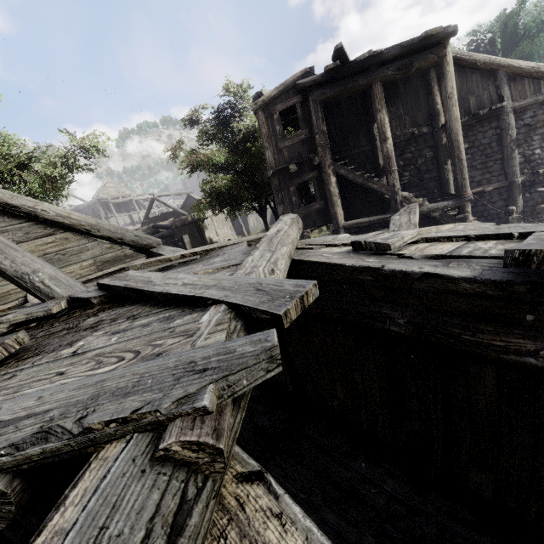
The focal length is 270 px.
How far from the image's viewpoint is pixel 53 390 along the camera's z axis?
122 cm

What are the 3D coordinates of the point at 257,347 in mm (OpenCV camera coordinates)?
(-59, 315, 1139)

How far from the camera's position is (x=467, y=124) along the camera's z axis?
11.2 meters

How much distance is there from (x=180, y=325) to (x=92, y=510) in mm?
976

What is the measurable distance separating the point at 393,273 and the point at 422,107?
1234 cm

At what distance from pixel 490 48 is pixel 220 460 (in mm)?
41177

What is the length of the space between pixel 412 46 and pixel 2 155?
1441 cm

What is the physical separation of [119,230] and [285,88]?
828 centimetres

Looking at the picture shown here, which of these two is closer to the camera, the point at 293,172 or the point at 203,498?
the point at 203,498

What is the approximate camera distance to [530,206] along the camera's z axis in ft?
38.0

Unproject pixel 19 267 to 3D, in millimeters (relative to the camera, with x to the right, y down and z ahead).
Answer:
(-3341, -62, 3594)

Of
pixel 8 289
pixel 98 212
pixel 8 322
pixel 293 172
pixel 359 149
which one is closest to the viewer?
pixel 8 322

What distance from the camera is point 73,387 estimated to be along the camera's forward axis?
1.20 meters

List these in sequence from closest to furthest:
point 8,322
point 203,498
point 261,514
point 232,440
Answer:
point 203,498 < point 261,514 < point 232,440 < point 8,322

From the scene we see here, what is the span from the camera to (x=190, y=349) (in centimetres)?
129

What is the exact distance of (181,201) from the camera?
58.2 meters

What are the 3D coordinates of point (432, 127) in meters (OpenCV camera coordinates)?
(6.82, -6.13, 11.57)

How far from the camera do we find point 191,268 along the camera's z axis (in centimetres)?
308

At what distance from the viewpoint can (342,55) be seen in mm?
9117

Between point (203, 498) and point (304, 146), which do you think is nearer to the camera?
point (203, 498)

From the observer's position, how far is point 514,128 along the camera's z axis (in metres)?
10.9

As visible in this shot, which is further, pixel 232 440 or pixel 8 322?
pixel 8 322

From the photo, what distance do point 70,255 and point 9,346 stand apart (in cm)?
510
